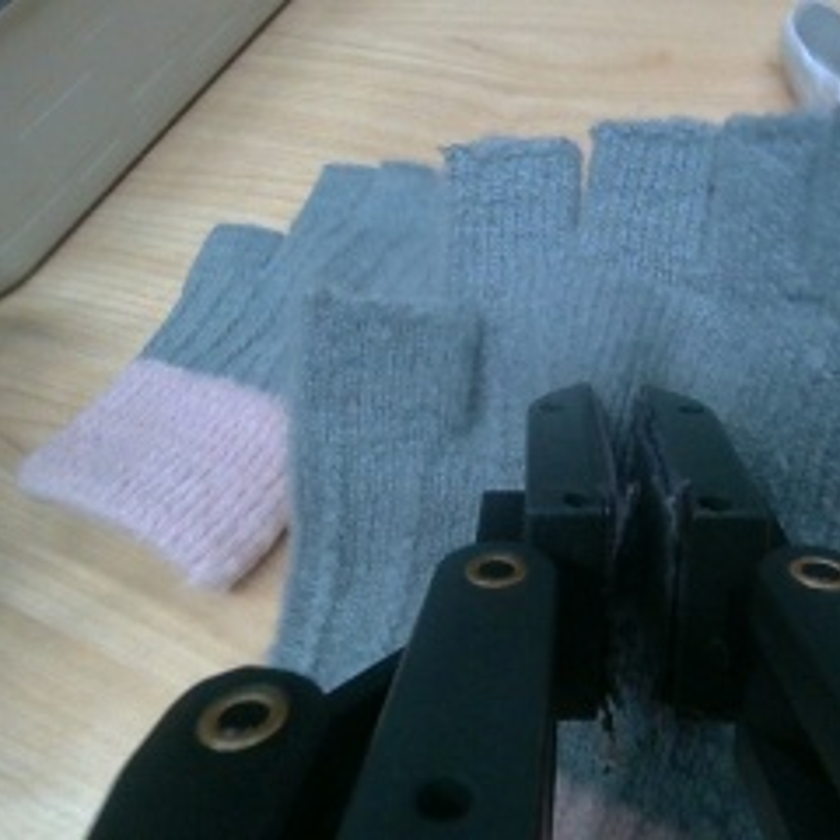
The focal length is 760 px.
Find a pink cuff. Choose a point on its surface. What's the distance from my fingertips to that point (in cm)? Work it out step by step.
Where the fingertips would meet: at (597, 463), depth ~ 11.2 cm
Pink cuff: at (166, 463), depth ~ 20.5 cm
Ahead = object depth - fingertip depth = 20.5 - 11.2 = 9.3 cm
Right of the fingertips ~ -10.9 cm
Down from the fingertips ~ 0.6 cm
Distance = sqrt(ahead**2 + right**2 + down**2) = sqrt(9.3**2 + (-10.9)**2 + 0.6**2) = 14.3 cm
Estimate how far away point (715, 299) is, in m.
0.117
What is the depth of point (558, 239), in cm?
12.1
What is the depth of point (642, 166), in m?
0.121
